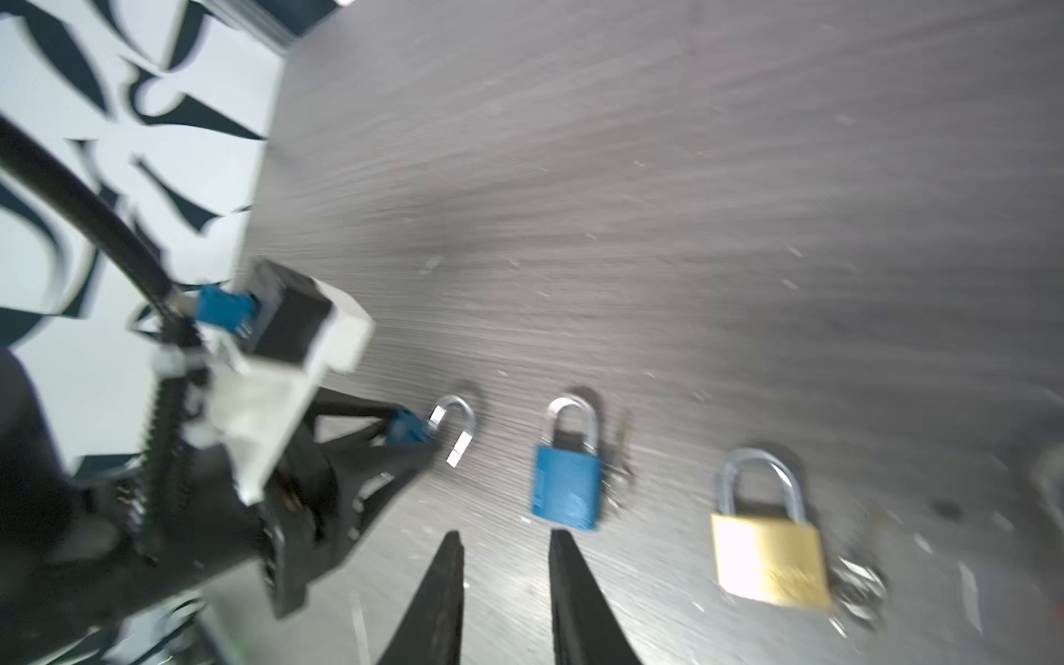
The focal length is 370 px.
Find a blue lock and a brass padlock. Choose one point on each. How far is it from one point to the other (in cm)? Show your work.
Blue lock: pixel (567, 481), depth ≈ 19.3 cm
Brass padlock: pixel (770, 555), depth ≈ 14.6 cm
Difference across the image ≈ 7.3 cm
Depth difference = 19.3 − 14.6 = 4.7 cm
Straight-line distance = √(difference across the image² + depth difference²) = √(7.3² + 4.7²) = 8.7 cm
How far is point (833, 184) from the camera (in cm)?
16.4
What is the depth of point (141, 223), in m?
0.529
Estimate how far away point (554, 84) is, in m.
0.266
